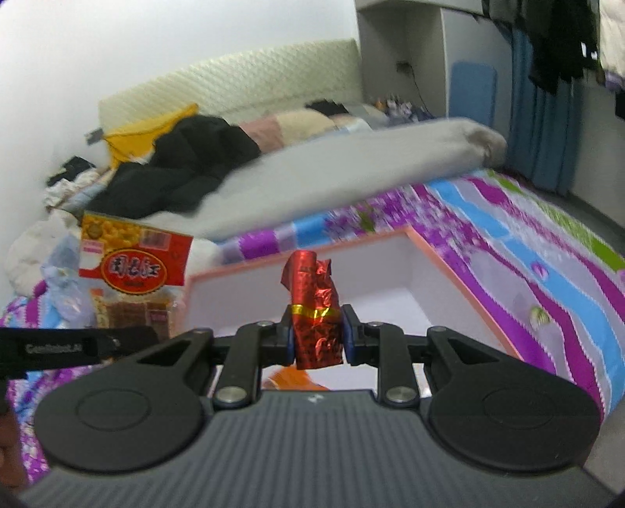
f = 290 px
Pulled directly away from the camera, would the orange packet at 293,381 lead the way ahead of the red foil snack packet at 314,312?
yes
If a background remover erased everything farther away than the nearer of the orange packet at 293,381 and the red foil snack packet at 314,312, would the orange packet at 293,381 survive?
no
